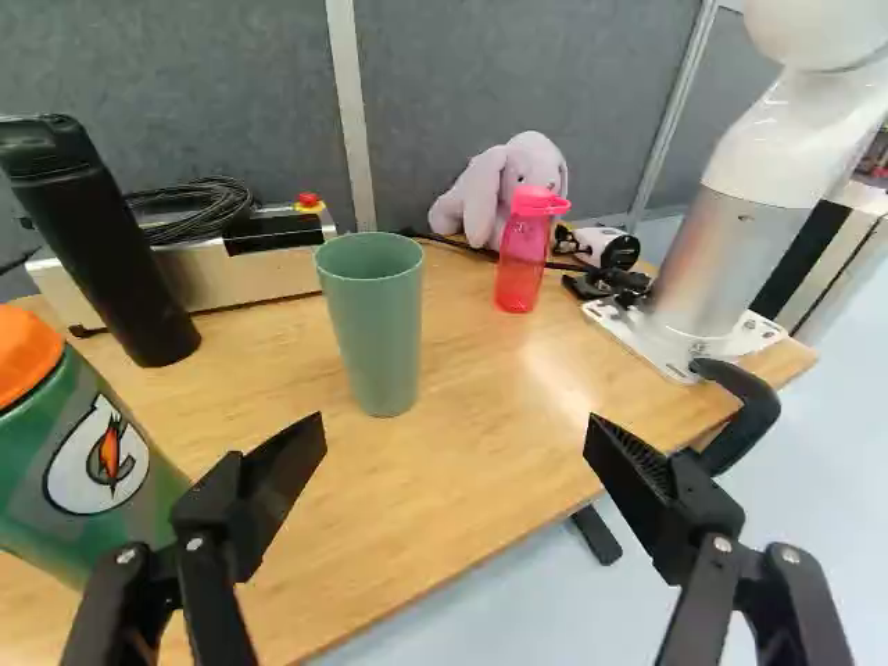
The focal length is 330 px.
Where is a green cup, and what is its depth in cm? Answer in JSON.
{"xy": [373, 326], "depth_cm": 26.2}
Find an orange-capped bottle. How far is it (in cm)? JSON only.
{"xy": [104, 472], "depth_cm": 15.0}
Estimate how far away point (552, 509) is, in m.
0.281
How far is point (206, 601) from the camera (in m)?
0.087
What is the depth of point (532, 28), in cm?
61.6
